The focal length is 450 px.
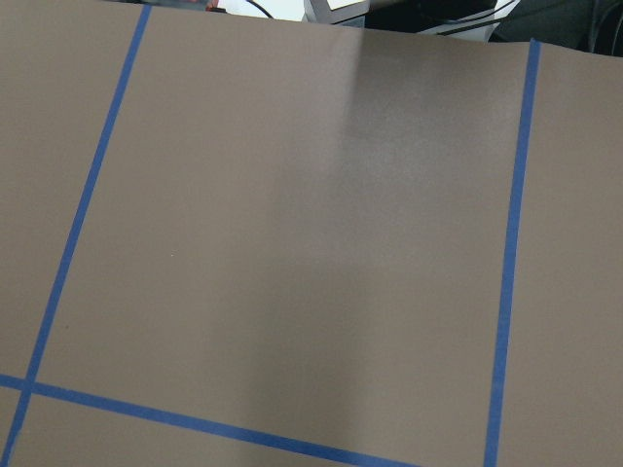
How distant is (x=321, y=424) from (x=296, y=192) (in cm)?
20.6

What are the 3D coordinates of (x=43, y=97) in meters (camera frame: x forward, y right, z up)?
(0.469, -0.281, 0.141)

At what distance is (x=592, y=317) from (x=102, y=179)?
46.4cm

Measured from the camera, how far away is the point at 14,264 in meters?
0.430

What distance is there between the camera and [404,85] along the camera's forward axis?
1.438 ft

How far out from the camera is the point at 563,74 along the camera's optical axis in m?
0.427

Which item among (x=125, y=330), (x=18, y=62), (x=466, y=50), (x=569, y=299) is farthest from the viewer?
(x=18, y=62)

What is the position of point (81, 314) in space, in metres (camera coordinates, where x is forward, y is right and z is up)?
(0.414, -0.213, -0.076)

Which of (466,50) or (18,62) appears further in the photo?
(18,62)

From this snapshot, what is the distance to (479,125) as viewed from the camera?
0.423 metres

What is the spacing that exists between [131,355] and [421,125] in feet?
1.119

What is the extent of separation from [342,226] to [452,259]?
0.335 ft

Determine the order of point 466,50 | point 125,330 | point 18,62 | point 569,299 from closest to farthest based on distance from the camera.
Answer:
point 569,299 < point 125,330 < point 466,50 < point 18,62

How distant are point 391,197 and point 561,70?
0.676ft

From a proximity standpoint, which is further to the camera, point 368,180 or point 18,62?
point 18,62

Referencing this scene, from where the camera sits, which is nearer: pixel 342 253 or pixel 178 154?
pixel 342 253

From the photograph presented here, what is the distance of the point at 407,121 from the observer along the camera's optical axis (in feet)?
1.411

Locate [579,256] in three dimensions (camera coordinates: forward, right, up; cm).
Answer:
(39.0, 23.3, -2.1)

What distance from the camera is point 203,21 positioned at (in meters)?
0.473

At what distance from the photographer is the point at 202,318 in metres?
0.405

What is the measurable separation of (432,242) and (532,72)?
0.195 metres

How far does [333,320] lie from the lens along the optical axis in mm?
395

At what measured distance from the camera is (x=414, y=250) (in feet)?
1.321
